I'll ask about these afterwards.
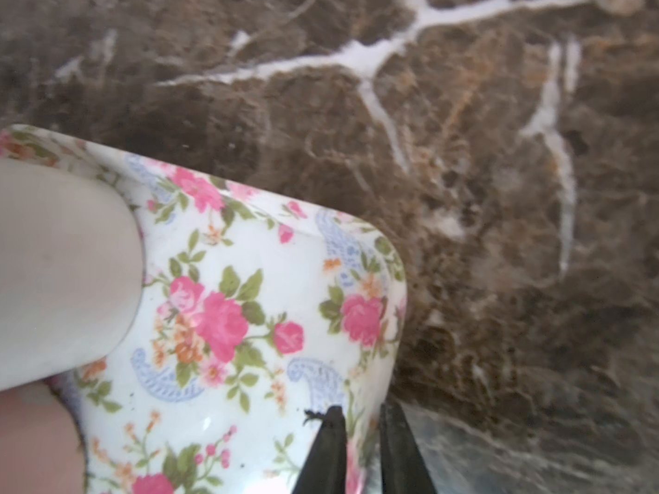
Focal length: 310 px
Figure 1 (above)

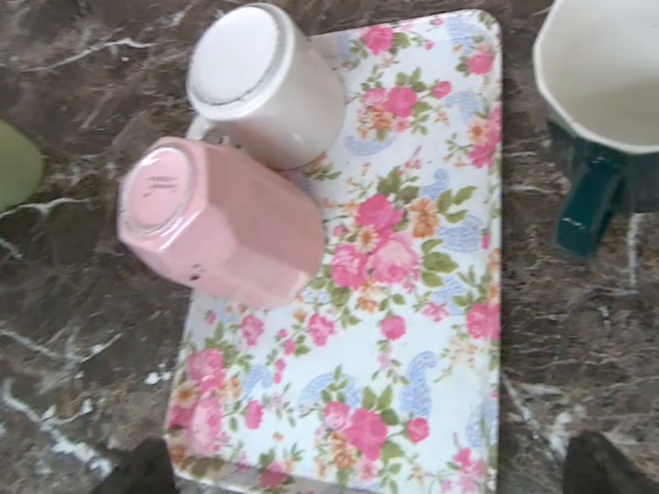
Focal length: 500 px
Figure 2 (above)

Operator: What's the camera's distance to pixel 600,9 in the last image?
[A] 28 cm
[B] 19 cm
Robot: [B]
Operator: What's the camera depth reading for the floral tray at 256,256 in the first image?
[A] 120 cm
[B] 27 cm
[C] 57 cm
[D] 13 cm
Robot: [D]
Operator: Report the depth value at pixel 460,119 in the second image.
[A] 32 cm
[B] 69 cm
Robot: [A]
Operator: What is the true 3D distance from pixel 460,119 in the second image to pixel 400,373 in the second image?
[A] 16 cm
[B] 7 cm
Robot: [A]
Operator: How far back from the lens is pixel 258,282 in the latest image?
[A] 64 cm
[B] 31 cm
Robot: [B]
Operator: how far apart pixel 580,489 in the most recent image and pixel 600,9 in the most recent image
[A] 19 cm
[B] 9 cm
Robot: [A]
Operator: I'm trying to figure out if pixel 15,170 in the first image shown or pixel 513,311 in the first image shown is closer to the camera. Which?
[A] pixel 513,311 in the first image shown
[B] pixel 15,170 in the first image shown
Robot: [A]
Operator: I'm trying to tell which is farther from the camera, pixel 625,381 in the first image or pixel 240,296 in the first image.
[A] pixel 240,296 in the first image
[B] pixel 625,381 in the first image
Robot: [A]
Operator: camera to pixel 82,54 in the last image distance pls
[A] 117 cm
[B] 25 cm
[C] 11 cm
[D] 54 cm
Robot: [D]
